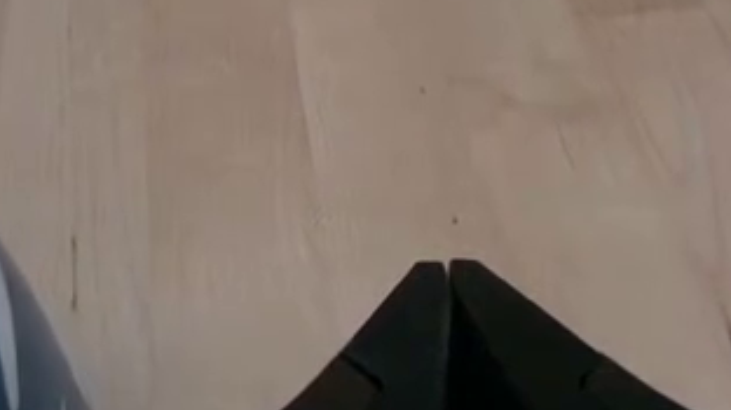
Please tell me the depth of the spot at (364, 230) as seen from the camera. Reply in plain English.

Close to 20.7 centimeters.

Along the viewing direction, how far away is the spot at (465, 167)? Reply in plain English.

Roughly 21.8 centimeters from the viewpoint.

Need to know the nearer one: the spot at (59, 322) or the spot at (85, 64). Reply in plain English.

Looks like the spot at (59, 322).

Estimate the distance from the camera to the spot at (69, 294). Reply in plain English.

19.7 centimeters.

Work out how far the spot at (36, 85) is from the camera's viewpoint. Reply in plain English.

Estimated at 23.3 centimeters.

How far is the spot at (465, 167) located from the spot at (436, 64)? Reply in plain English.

The distance is about 4.0 centimeters.

